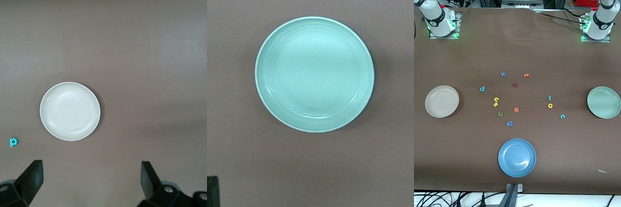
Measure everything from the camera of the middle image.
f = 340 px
the green plate at x=315, y=74 - width	20cm
depth reading for the green plate at x=315, y=74	58cm
